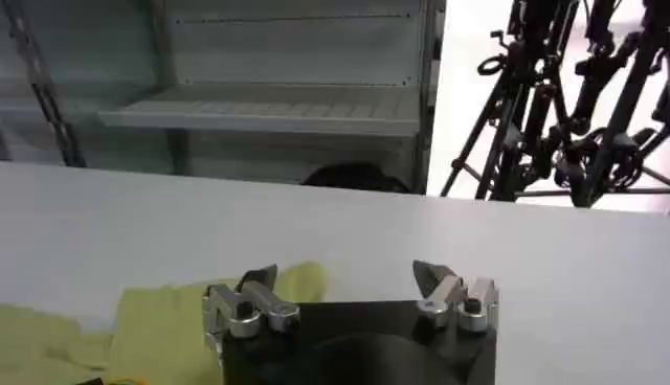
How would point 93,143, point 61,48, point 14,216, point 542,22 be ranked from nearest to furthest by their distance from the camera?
1. point 14,216
2. point 542,22
3. point 61,48
4. point 93,143

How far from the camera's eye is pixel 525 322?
226 millimetres

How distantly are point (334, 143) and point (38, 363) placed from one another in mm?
1078

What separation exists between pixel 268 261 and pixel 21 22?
3.173 ft

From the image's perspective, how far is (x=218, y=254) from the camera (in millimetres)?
298

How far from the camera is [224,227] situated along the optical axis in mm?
334

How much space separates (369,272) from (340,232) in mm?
59

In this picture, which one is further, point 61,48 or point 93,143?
point 93,143

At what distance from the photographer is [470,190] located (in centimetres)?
127.3

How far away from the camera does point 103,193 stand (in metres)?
0.41

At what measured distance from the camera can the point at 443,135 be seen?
119.2cm

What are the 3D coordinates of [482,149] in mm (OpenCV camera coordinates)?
(477, -167, 1154)

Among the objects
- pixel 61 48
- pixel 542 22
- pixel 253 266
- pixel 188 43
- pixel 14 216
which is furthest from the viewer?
pixel 188 43

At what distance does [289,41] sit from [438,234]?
101.8 cm

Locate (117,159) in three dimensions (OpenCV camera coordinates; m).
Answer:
(-0.697, -0.125, 1.084)

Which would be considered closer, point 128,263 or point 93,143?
point 128,263

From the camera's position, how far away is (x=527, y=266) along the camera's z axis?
274 millimetres

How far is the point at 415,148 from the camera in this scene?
1182 mm

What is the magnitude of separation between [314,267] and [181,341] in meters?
0.11

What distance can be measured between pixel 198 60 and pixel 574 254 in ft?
4.23

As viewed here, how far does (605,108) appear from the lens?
1.01 metres

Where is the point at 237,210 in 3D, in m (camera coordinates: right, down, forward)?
(-0.107, 0.012, 0.362)

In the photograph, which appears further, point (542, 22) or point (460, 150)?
point (460, 150)
